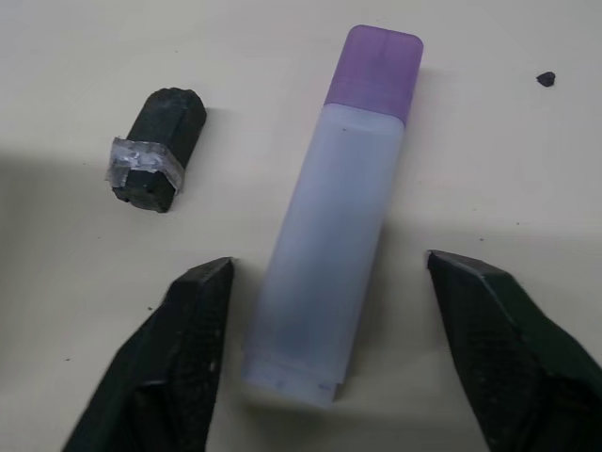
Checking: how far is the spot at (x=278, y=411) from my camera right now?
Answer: Maybe 0.089 m.
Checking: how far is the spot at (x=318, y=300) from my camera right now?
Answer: Maybe 0.088 m.
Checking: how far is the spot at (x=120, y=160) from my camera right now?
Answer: Maybe 0.104 m.
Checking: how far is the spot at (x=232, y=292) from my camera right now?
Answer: Maybe 0.101 m.
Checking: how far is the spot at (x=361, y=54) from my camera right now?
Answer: Maybe 0.112 m.
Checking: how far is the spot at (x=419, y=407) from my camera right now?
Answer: Maybe 0.088 m.
